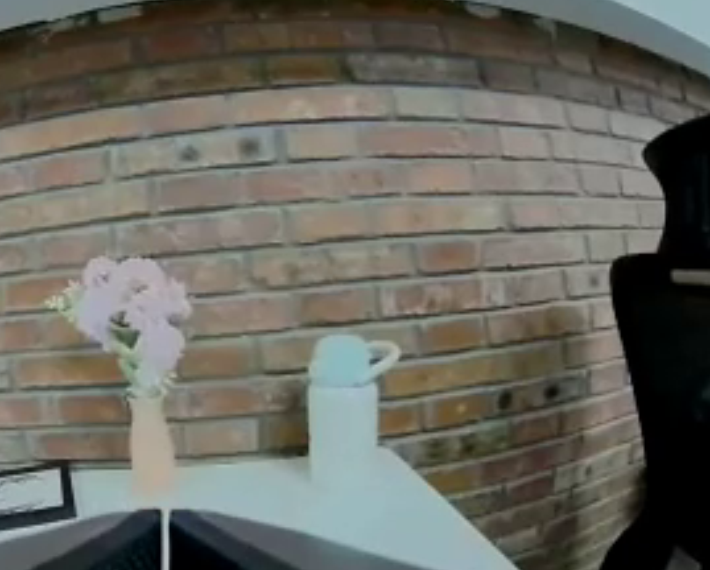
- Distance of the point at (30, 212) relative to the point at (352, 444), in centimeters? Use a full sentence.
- The actual distance between the point at (352, 444) and the point at (30, 212) is close to 52.9 centimeters.
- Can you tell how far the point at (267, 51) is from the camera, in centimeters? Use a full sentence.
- The camera is separated from the point at (267, 51) by 54.3 centimeters.
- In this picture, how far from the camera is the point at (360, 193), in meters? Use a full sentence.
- The point at (360, 193) lies at roughly 0.590 meters from the camera.
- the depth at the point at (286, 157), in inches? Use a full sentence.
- In this image, the depth of the point at (286, 157) is roughly 21.7 inches.
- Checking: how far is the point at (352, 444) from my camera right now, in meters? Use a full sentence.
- The distance between the lens and the point at (352, 444) is 0.464 meters.
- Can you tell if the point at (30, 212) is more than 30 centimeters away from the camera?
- yep
